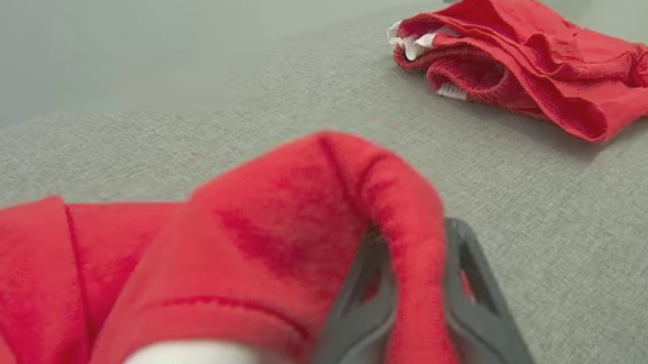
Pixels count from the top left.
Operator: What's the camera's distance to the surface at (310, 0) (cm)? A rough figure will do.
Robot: ~86 cm
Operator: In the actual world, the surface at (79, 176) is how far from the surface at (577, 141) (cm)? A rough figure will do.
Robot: ~26 cm
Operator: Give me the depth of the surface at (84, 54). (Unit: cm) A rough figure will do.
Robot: ~67 cm
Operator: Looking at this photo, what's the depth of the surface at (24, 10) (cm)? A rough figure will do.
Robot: ~60 cm
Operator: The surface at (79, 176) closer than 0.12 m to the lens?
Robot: No
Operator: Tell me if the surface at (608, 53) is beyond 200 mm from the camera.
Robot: Yes
